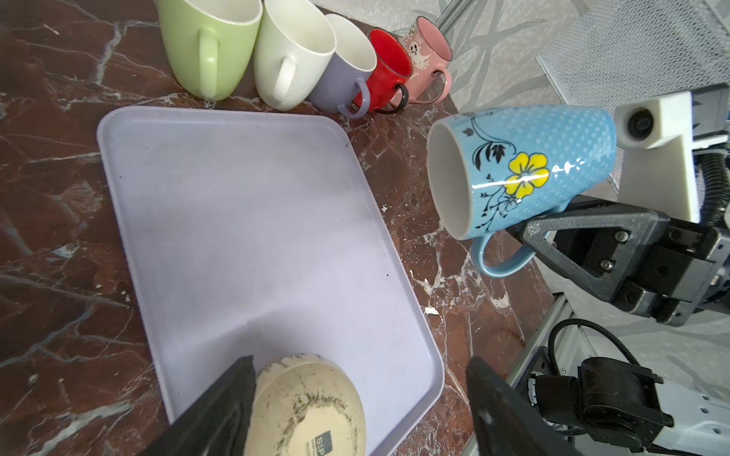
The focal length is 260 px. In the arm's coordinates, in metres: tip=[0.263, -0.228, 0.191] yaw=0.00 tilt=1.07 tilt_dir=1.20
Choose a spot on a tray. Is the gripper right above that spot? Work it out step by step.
Tray: pixel (267, 269)
Where the gripper would land: (272, 375)
Offset right in the image ≈ 0.000 m
Offset up in the image ≈ 0.090 m
Image right, in the arm's axes = (cos(yaw), sin(yaw)) = (cos(0.00), sin(0.00)) = (1.000, 0.000)
Image up, in the arm's axes = (-sin(yaw), cos(yaw)) = (0.000, 1.000)
Move = offset right * image right + offset up * image up = 0.000 * (1.000, 0.000) + 0.090 * (0.000, 1.000) = (0.000, 0.090) m
New position = tip + move = (0.263, -0.228) + (0.000, 0.090) = (0.263, -0.138) m
Distance to move = sqrt(0.000^2 + 0.090^2) = 0.090 m
Lined up (within 0.02 m)? 0.090 >= 0.02, so no
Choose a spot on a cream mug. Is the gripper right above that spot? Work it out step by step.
Cream mug: pixel (292, 75)
Where the gripper would land: (272, 375)
Offset right in the image ≈ -0.026 m (as if seen from straight overhead; perspective puts the point's pixel right of the landing spot)
Offset up in the image ≈ 0.254 m
Image right, in the arm's axes = (cos(yaw), sin(yaw)) = (cos(0.00), sin(0.00)) = (1.000, 0.000)
Image up, in the arm's axes = (-sin(yaw), cos(yaw)) = (0.000, 1.000)
Move = offset right * image right + offset up * image up = -0.026 * (1.000, 0.000) + 0.254 * (0.000, 1.000) = (-0.026, 0.254) m
New position = tip + move = (0.263, -0.228) + (-0.026, 0.254) = (0.237, 0.026) m
Distance to move = sqrt((-0.026)^2 + 0.254^2) = 0.255 m
Lined up (within 0.02 m)? 0.255 >= 0.02, so no
